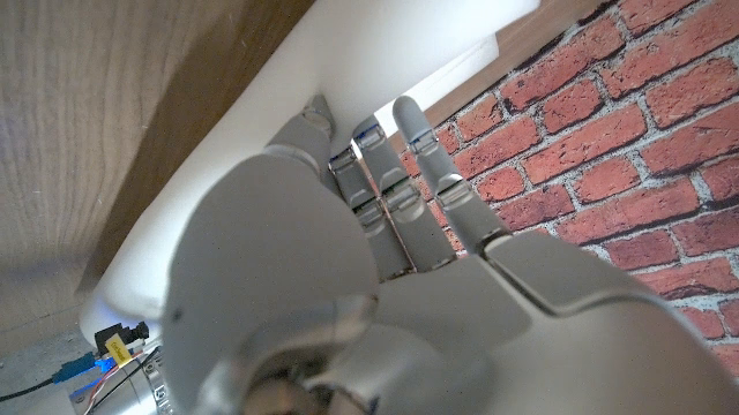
The distance from the camera to pixel (x=470, y=126) is 56.2 centimetres.
The picture puts pixel (x=612, y=176) at a depth of 45.9 centimetres.
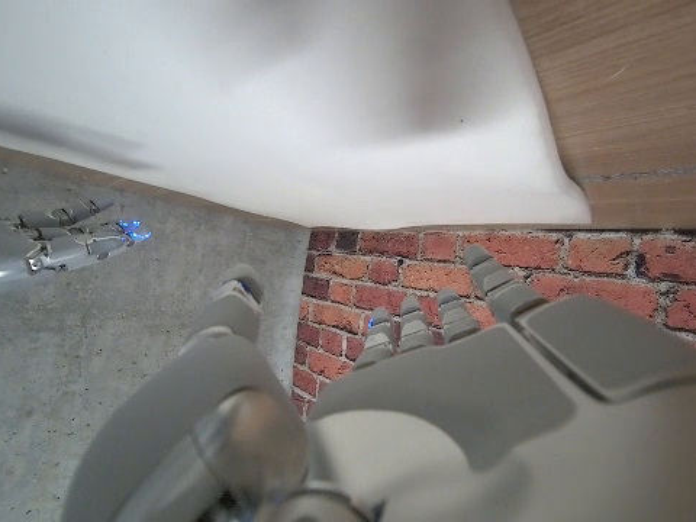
The distance from the camera to pixel (x=321, y=354) is 96.1 centimetres.
The picture puts pixel (x=466, y=108) at a depth of 21.5 centimetres.
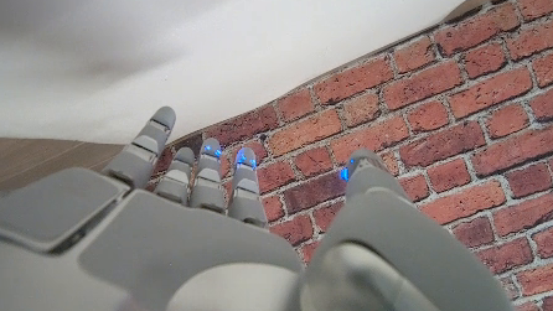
The distance from the camera to pixel (x=491, y=46) is 70.7 centimetres.
The picture puts pixel (x=435, y=35) at a depth of 70.4 centimetres.
